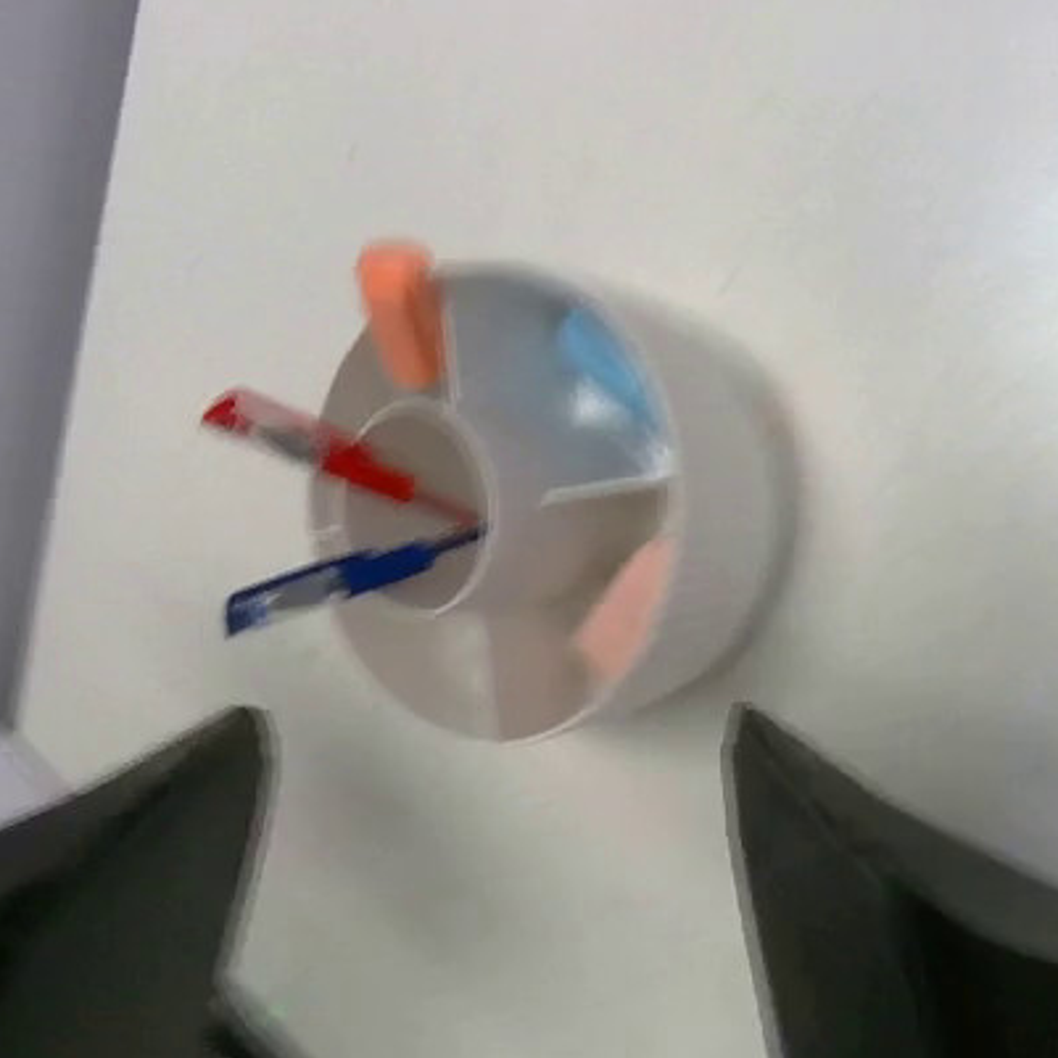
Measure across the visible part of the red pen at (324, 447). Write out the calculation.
Actual span ≈ 8.3 cm
Endpoints: (214, 401), (465, 506)
Span in the image = sqrt((465 - 214)^2 + (506 - 401)^2) = 272 px
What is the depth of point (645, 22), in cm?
37.1
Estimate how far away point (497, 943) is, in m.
0.457
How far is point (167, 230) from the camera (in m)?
0.552
